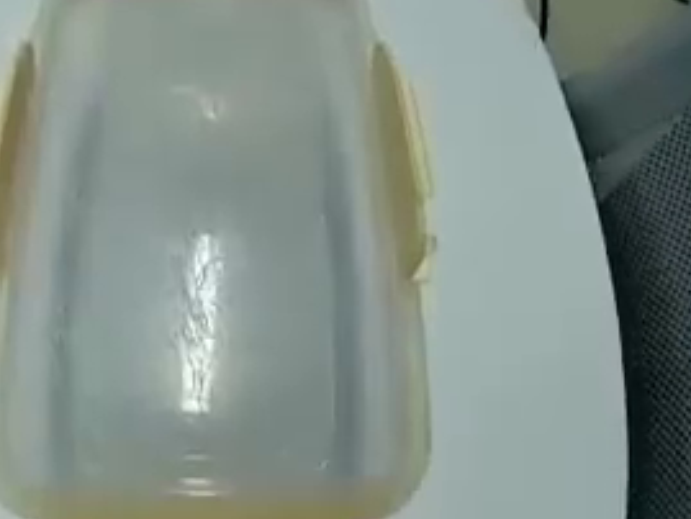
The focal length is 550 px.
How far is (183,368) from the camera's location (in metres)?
0.160

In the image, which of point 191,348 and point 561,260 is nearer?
point 191,348

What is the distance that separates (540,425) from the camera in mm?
207

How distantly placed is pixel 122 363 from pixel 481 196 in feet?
0.539

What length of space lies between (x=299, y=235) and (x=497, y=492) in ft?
0.407

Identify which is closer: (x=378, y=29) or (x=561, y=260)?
(x=561, y=260)

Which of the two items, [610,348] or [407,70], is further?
[407,70]

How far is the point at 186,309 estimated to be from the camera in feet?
0.544

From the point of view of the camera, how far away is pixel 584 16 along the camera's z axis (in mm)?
1585

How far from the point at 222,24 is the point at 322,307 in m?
0.114

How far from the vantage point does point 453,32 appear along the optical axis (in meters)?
0.275

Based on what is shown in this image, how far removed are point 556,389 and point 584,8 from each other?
1825 mm

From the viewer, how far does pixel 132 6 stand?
0.183 m

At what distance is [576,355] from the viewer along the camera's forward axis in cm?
22.1

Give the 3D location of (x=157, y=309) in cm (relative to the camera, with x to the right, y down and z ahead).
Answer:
(-5.9, 1.6, 16.4)

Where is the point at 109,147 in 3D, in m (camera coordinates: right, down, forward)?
(-0.080, -0.040, 0.173)

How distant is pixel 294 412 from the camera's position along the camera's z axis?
0.537ft
